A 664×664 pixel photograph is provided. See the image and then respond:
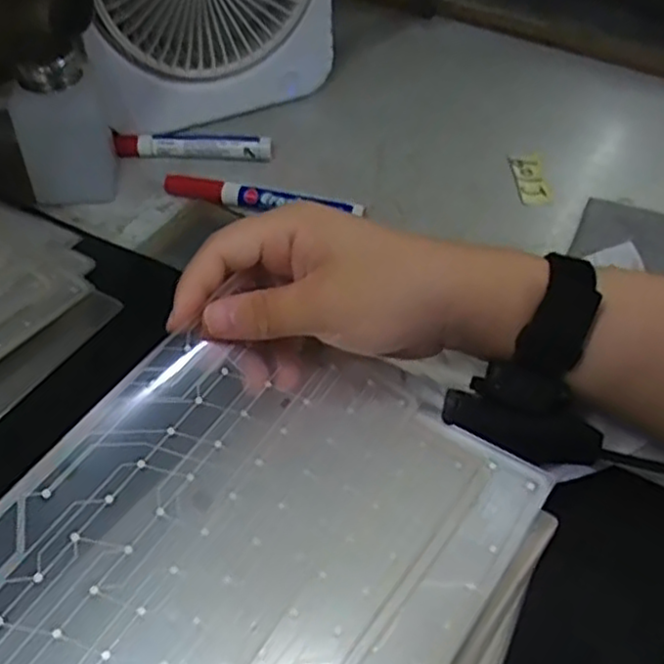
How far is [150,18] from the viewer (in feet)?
1.62

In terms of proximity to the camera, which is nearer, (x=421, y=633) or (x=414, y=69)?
(x=421, y=633)

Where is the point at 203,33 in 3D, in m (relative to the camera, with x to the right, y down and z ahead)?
(-0.093, -0.217, 0.515)

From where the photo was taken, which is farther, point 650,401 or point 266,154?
point 266,154

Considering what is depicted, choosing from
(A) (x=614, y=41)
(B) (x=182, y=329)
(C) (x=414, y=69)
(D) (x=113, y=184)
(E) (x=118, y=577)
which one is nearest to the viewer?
(E) (x=118, y=577)

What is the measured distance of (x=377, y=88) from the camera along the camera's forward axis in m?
0.60

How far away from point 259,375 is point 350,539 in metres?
0.08

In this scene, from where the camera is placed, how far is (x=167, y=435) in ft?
1.00

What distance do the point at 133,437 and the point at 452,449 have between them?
141 mm

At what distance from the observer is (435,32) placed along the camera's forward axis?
0.68 meters

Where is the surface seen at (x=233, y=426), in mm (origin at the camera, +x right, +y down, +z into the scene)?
(-44, 42, 317)

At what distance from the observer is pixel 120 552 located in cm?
27.9

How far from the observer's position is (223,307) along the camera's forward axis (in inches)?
12.59

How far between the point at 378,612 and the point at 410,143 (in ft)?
1.22

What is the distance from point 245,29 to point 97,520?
0.39m

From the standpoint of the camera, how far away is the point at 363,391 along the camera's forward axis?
0.34m

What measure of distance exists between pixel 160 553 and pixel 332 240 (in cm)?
14.9

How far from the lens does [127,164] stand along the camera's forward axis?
0.53m

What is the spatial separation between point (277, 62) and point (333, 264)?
30.6 cm

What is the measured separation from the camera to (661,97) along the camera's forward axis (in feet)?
1.99

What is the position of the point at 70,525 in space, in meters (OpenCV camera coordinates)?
(-0.101, 0.075, 0.276)

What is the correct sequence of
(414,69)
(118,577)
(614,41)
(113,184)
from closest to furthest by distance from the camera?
(118,577) < (113,184) < (414,69) < (614,41)

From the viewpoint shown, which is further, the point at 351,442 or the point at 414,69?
the point at 414,69
